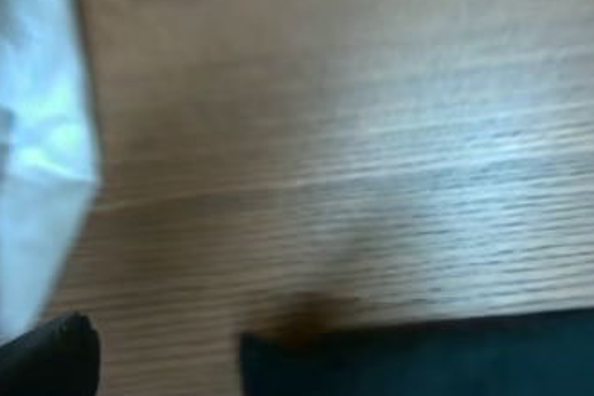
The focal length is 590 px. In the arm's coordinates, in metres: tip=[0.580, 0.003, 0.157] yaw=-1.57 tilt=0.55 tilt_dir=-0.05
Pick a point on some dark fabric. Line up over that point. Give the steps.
Dark fabric: at (468, 389)
Where the gripper would land: (344, 254)
Gap right in the picture ≈ 0.053 m
Gap up in the picture ≈ -0.056 m
Picture right, in the arm's axes = (cos(yaw), sin(yaw)) = (cos(-1.57), sin(-1.57)) = (0.001, -1.000)
Picture up, in the arm's axes = (-sin(yaw), cos(yaw)) = (1.000, 0.001)
Move = gap right × picture right + gap up × picture up = 0.053 × (0.001, -1.000) + (-0.056) × (1.000, 0.001) = (-0.056, -0.053) m
New position = tip + move = (0.580, 0.003) + (-0.056, -0.053) = (0.524, -0.050) m
Length of the move = √((-0.056)² + (-0.053)²) = 0.077 m
Already lined up (within 0.02 m)? 0.077 ≥ 0.02, so no
